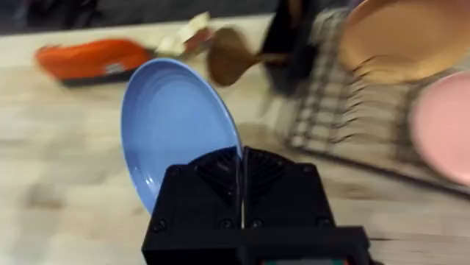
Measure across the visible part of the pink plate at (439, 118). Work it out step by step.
Physical size ≈ 14.4 cm
Opposite edges: (439, 80), (439, 171)
Apparent size = 171 - 80 = 91 px
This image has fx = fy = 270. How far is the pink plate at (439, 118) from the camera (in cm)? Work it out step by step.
Depth = focal length * physical size / apparent size = 270 * 14.4 / 91 = 42.7 cm
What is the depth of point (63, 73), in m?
0.567
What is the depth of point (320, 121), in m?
0.483
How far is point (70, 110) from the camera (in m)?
0.594
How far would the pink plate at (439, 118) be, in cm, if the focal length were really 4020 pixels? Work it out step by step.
Depth = focal length * physical size / apparent size = 4020 * 14.4 / 91 = 636.1 cm
